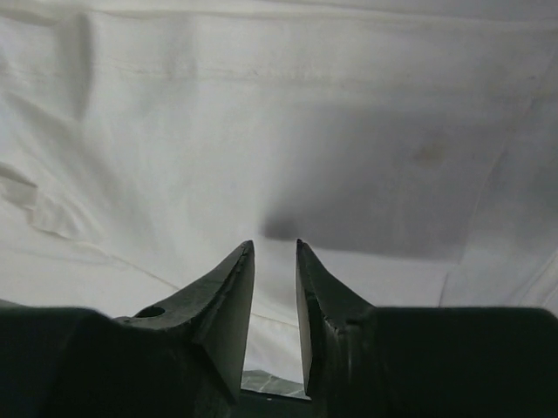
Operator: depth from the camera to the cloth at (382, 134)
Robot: 12.4 centimetres.
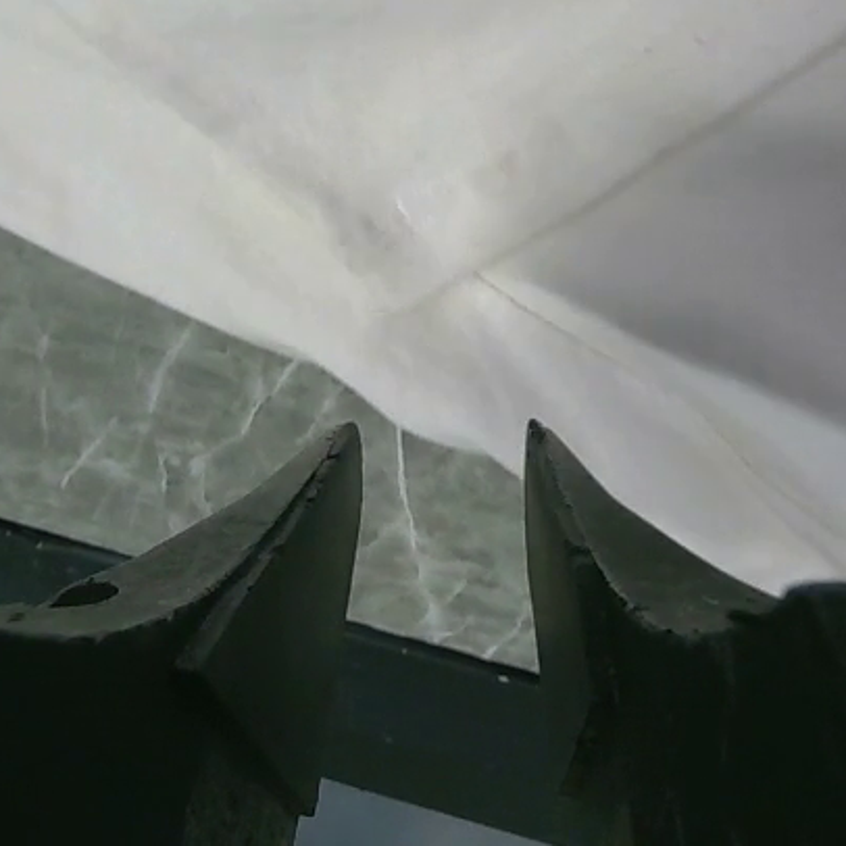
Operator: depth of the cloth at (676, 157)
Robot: 16.6 centimetres.
